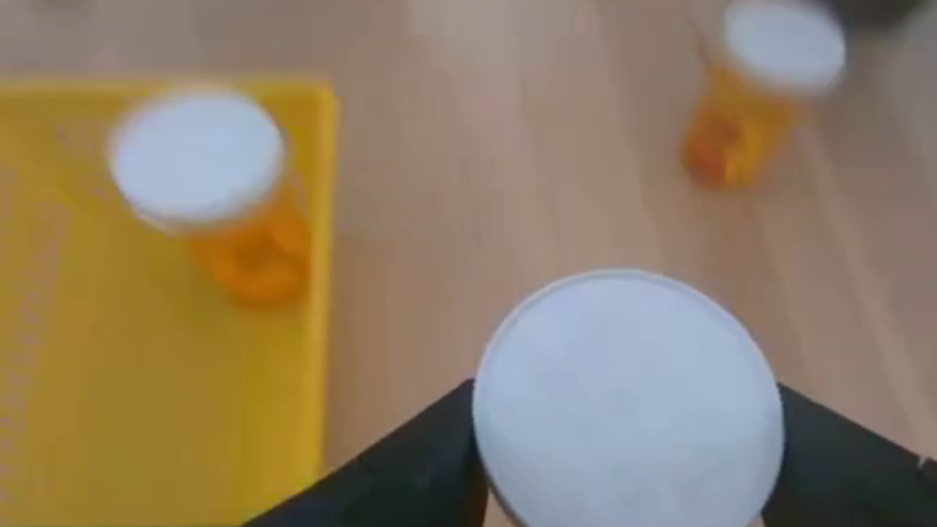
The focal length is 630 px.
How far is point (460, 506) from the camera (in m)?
0.091
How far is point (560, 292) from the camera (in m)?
0.102
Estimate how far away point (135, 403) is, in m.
0.205
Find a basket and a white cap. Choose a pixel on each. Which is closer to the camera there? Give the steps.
Basket: pixel (129, 391), depth: about 20.6 cm
White cap: pixel (627, 407), depth: about 9.2 cm
Comparison: 9.2 < 20.6
Closer: white cap
